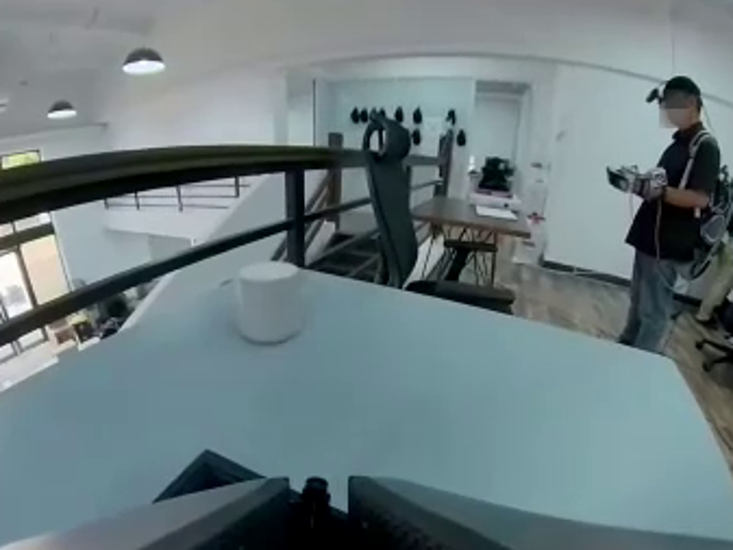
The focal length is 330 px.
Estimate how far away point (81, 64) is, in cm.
401.0
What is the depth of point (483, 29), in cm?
263.9
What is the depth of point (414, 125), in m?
4.898
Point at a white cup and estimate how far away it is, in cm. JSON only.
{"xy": [270, 285], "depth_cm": 41.7}
